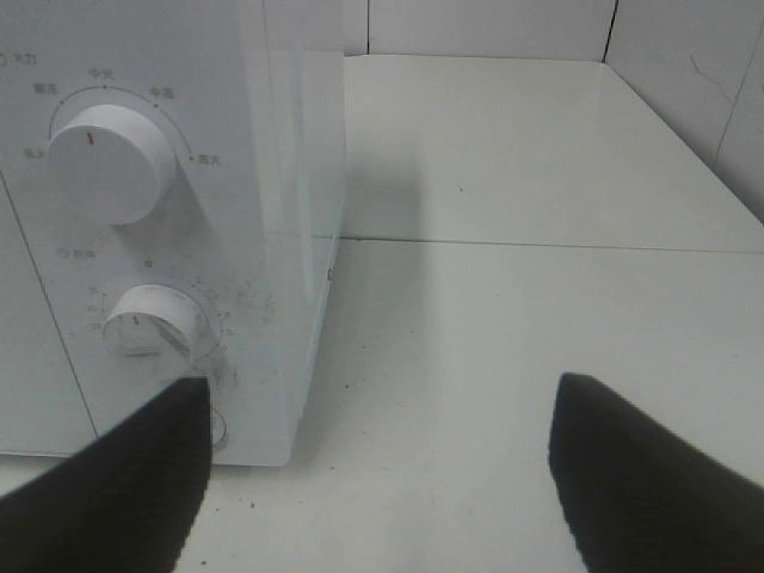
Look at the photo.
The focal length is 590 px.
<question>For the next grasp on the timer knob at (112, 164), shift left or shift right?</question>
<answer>left</answer>
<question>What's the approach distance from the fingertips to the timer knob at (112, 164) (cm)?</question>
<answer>9.3</answer>
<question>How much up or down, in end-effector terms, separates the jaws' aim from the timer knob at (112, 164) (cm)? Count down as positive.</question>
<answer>-3.3</answer>
